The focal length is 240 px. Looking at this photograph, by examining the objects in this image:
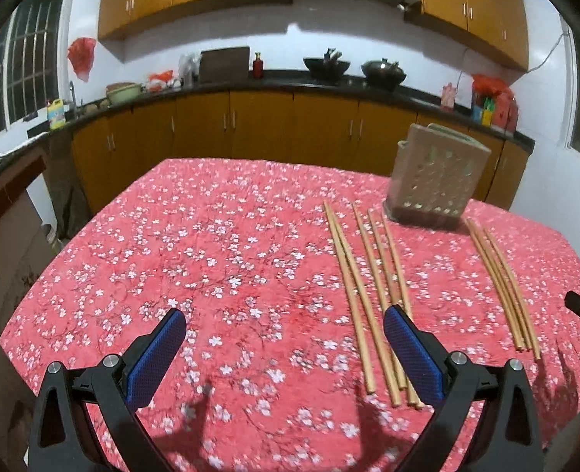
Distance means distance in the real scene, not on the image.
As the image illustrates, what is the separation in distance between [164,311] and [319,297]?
0.144 meters

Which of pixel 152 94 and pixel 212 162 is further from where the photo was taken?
pixel 152 94

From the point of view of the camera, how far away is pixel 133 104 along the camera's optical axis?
121.2 centimetres

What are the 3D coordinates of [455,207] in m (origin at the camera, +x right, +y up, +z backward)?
(0.251, 0.043, -0.296)

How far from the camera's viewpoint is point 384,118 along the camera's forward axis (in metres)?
1.211

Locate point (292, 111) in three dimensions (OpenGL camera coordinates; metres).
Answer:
(0.017, 0.722, -1.246)

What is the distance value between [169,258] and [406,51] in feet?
6.940

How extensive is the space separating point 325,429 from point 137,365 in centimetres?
12.9

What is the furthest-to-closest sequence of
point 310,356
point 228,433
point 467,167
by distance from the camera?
point 467,167, point 310,356, point 228,433

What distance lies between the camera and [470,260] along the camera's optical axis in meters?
0.263

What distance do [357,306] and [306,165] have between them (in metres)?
0.320

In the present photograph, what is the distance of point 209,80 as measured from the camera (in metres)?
1.534

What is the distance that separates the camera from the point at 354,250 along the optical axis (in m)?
0.268

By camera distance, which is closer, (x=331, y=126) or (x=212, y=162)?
(x=212, y=162)

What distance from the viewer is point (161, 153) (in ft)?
4.730

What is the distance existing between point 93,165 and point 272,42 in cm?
153.8

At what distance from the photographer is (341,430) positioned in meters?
0.119

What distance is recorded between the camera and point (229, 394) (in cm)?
13.7

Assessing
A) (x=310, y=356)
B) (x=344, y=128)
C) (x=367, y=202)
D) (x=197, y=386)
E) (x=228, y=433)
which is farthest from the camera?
(x=344, y=128)

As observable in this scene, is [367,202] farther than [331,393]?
Yes

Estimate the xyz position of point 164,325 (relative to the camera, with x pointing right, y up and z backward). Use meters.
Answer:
(-0.056, -0.039, -0.090)

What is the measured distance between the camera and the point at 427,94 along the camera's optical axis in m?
1.469

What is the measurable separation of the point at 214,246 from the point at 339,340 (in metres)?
0.168
